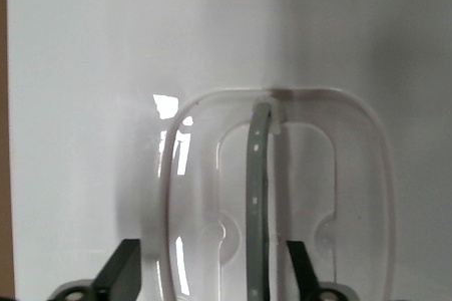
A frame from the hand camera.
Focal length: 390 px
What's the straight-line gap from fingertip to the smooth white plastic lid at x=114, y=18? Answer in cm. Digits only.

11.0

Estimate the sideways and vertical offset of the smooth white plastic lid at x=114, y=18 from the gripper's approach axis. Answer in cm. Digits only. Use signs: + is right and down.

(-4.1, -10.1)

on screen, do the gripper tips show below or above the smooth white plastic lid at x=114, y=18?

below

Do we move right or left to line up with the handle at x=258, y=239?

right

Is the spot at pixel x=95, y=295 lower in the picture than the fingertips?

yes

